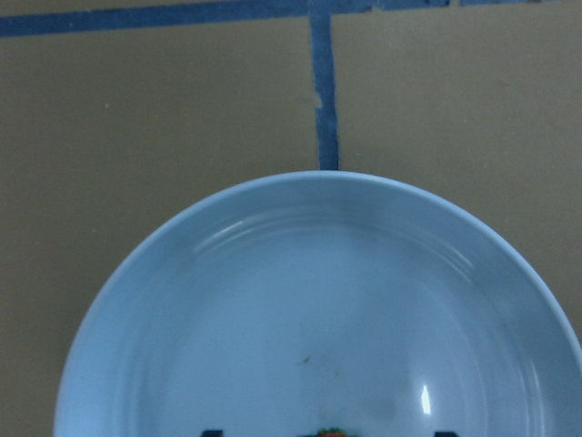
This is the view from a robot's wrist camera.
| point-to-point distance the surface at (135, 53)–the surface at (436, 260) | 6.3 in |
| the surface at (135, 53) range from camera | 7.5 in |
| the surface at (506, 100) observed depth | 7.3 in |
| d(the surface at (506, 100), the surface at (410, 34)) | 2.0 in |
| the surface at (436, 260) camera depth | 6.8 in |
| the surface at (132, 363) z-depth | 6.6 in |
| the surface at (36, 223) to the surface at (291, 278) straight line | 4.5 in |
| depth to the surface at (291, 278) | 7.0 in |
